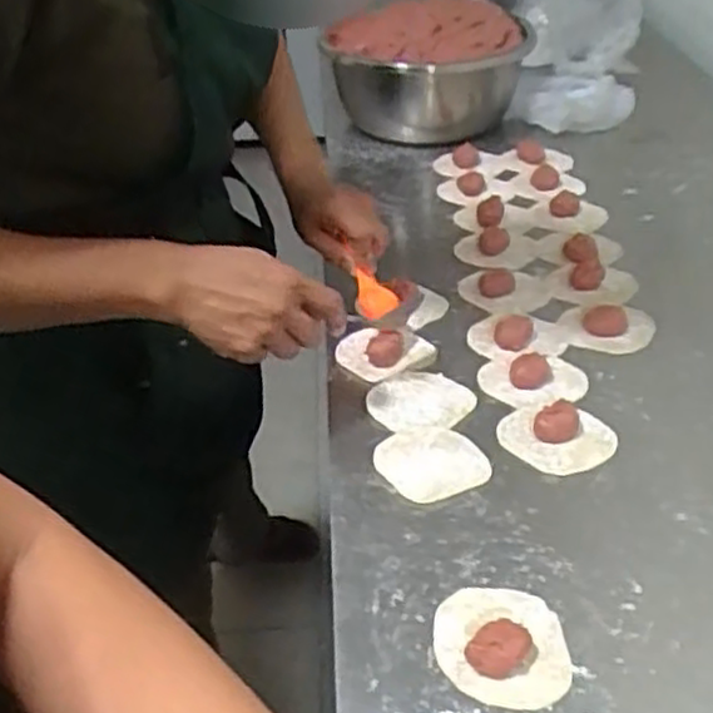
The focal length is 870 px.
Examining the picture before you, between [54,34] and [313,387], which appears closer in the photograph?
[54,34]

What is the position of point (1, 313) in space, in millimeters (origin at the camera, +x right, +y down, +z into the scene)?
(-234, -28, 585)

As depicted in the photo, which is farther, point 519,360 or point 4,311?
point 519,360

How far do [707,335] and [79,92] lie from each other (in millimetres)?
571

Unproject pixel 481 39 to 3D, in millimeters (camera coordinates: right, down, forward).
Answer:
(171, -432, 1183)

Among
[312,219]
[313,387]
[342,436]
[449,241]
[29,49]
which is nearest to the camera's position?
[29,49]

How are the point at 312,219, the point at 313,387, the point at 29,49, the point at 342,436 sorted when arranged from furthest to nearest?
the point at 313,387 → the point at 312,219 → the point at 342,436 → the point at 29,49

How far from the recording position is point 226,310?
0.623 m

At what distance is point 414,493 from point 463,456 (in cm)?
5.4

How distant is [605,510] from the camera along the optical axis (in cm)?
63.2

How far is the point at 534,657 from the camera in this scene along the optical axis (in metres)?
0.534

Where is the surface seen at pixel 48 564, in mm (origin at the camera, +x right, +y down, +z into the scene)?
(-114, 77, 328)

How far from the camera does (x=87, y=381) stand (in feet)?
2.528

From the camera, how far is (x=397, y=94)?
1177 mm

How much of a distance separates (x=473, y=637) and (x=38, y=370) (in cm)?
44.9

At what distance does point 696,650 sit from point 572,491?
151mm

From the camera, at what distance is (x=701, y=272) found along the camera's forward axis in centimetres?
85.1

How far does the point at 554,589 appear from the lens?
57.3cm

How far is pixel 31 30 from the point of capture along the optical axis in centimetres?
57.3

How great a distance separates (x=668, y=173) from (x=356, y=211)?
48.1cm

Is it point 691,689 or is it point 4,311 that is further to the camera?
point 4,311

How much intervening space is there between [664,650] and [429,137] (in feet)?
2.651

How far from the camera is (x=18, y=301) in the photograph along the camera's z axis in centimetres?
58.2
